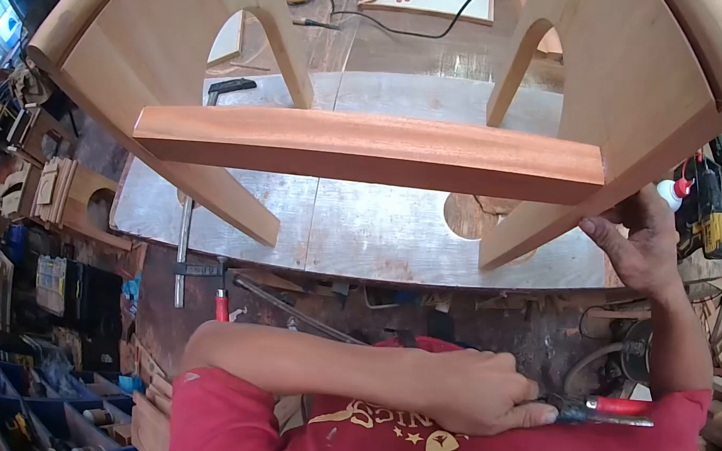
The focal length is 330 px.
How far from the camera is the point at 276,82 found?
766 mm

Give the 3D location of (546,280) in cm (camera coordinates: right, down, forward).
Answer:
(35.5, 11.6, 55.7)

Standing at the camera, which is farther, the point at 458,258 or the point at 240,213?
the point at 458,258

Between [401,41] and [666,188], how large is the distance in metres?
0.74

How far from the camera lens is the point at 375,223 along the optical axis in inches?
24.88

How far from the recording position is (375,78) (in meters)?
0.72

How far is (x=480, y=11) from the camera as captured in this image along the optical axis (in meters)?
0.75

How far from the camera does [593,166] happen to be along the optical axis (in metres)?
0.19

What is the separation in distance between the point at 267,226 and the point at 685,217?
0.95 m

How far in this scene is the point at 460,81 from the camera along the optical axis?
0.71m

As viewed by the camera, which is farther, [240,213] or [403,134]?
[240,213]

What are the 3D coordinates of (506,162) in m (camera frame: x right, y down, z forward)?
(0.096, -0.041, 0.198)

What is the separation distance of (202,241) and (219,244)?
0.05 m

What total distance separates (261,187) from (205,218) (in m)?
0.15

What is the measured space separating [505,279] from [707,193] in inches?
18.61

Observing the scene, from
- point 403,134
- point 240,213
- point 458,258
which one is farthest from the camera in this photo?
point 458,258

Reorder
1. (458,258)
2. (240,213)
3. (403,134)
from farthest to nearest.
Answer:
(458,258) > (240,213) > (403,134)

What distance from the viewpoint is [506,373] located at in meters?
0.24

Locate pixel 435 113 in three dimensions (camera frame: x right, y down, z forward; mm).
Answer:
(163, -250, 684)

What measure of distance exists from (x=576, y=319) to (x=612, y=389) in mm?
522

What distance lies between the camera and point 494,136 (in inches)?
8.08

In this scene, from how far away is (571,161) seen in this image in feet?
0.63
